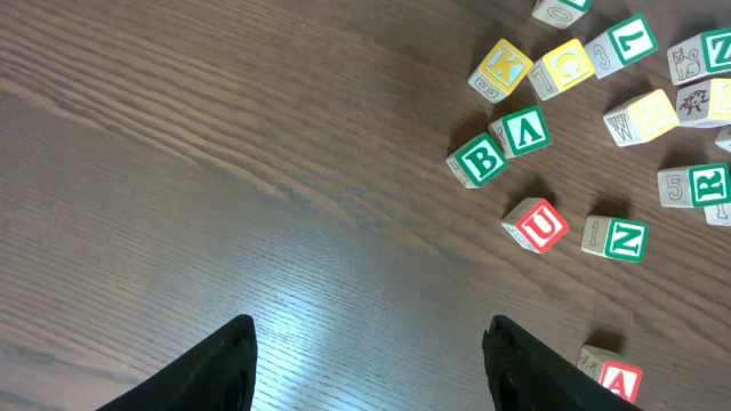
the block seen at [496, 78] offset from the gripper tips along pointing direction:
21.1 centimetres.
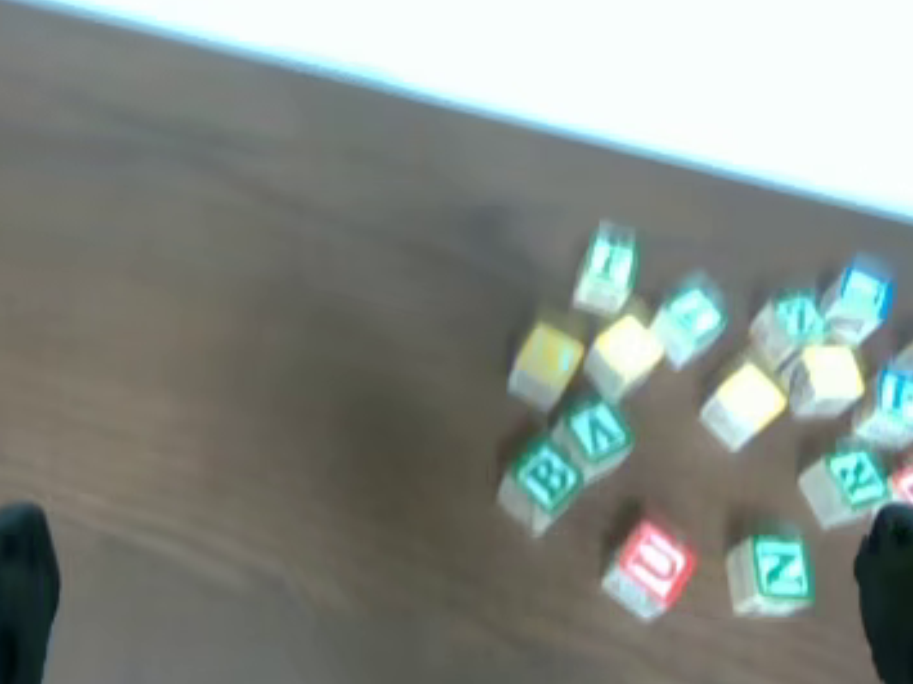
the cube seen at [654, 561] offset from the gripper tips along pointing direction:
22.6 centimetres.
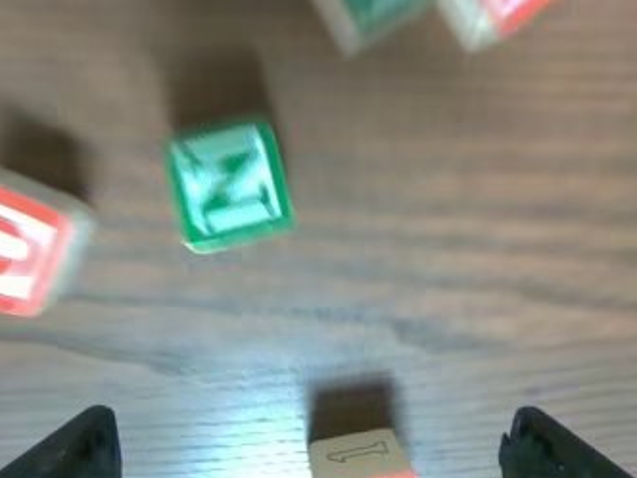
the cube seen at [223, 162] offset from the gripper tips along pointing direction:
8.4 centimetres.
